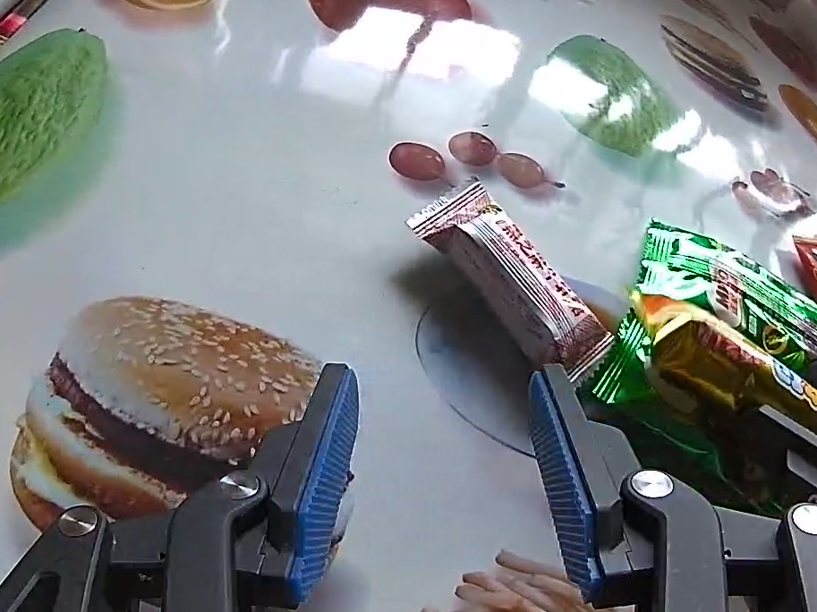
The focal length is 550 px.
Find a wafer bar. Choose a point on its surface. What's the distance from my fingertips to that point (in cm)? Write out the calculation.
Where the fingertips would meet: pixel (437, 385), depth: about 13.1 cm
Wafer bar: pixel (515, 275), depth: about 16.2 cm
Forward = object depth - fingertip depth = 16.2 - 13.1 = 3.1 cm
Right of the fingertips: about 2.3 cm
Down from the fingertips: about -2.5 cm
Total distance = sqrt(forward^2 + right^2 + down^2) = sqrt(3.1^2 + 2.3^2 + (-2.5)^2) = 4.6 cm
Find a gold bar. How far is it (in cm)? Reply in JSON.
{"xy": [718, 363], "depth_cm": 14.7}
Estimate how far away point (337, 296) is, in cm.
16.2
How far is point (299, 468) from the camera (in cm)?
8.2
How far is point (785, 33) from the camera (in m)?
0.439
